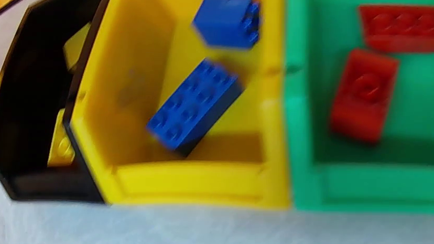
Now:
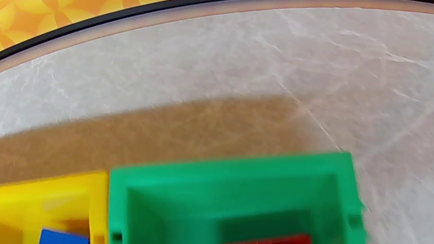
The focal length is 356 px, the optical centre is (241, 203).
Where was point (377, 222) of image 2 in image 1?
out of view
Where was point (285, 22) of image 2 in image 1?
out of view
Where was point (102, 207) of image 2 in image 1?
out of view
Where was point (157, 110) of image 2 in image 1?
out of view
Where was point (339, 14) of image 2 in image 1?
out of view
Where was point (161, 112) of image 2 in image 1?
out of view
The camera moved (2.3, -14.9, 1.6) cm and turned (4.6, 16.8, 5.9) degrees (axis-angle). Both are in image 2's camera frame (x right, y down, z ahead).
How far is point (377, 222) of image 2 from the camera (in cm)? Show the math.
Same point in image 1: out of view, so can't triangulate
Estimated depth ≈ 23.6 cm
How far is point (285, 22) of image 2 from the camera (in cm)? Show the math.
Same point in image 1: out of view, so can't triangulate
Estimated depth ≈ 27.9 cm
